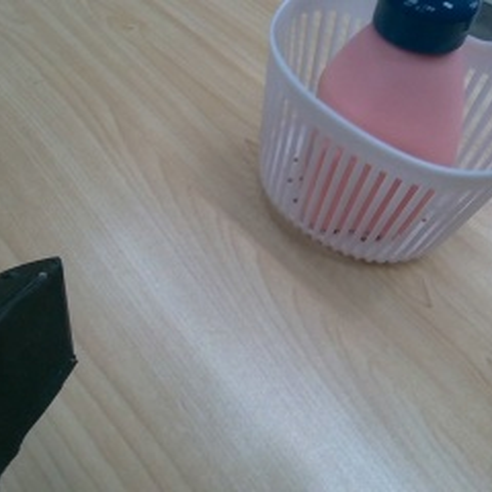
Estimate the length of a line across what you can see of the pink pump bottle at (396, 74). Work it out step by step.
Real size ~ 5.6 cm
Endpoints: (329, 65), (461, 83)
Size in the image = sqrt((461 - 329)**2 + (83 - 65)**2) = 133 px
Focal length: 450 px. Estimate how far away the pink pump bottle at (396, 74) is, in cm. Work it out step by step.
Distance = focal length * real size / size in the image = 450 * 5.6 / 133 = 18.9 cm
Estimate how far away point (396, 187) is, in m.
0.19
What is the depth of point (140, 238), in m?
0.26
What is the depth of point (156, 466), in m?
0.20
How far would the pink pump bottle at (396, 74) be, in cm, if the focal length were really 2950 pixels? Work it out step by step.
Distance = focal length * real size / size in the image = 2950 * 5.6 / 133 = 124.2 cm
